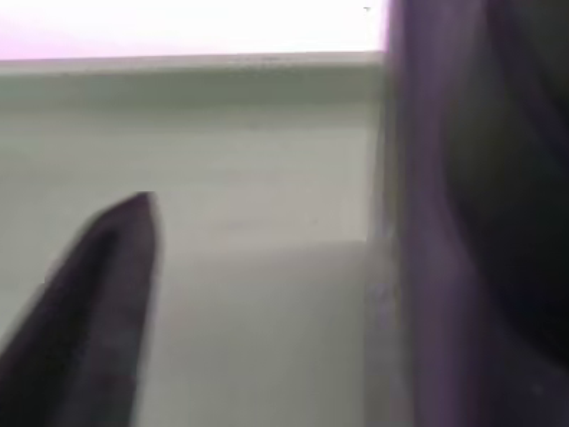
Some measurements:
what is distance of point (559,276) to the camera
0.056 m.

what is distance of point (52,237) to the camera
0.166 m.

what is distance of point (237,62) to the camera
0.169 m.

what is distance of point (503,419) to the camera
0.061 m.

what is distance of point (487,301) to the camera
0.063 m.

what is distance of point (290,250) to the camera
0.163 m.

